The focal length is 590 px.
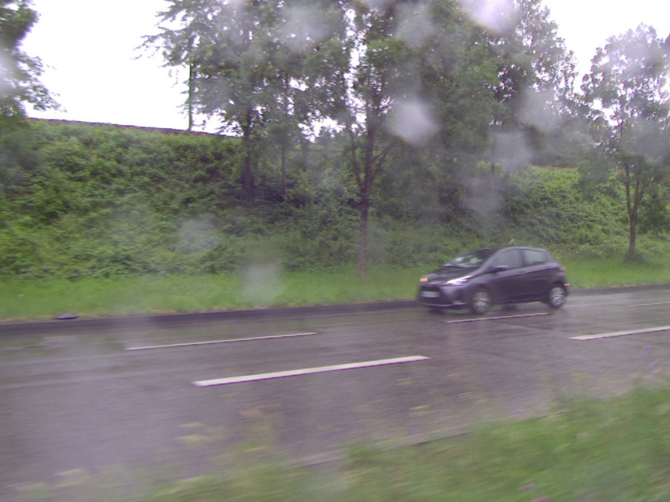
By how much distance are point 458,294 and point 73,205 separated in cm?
1421

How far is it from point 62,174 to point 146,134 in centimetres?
668

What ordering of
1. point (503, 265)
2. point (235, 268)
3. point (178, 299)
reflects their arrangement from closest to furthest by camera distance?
point (178, 299) → point (503, 265) → point (235, 268)

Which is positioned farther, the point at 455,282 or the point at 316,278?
the point at 316,278

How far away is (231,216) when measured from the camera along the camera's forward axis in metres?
23.2

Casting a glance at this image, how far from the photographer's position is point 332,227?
23.8 m

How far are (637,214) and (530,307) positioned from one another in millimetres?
19699

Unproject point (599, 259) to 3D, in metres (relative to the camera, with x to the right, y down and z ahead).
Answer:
(11.67, 0.34, 26.25)

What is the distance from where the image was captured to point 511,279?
44.9ft

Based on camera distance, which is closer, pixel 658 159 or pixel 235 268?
pixel 235 268

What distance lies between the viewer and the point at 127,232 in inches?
779

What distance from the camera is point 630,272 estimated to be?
832 inches

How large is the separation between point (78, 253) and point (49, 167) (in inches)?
231

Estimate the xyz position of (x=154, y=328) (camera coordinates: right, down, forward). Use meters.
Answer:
(-3.87, 1.59, 12.57)

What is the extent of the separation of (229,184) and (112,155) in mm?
5058

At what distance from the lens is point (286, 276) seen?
695 inches

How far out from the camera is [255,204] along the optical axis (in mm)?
24898

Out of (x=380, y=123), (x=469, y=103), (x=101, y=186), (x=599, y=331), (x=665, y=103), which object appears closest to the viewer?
(x=599, y=331)

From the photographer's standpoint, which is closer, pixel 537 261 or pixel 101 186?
pixel 537 261

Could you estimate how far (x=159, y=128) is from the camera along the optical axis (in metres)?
28.7

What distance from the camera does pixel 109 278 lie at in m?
15.0

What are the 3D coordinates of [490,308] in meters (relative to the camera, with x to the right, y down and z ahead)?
(3.56, 1.26, 13.63)

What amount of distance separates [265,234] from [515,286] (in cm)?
1171
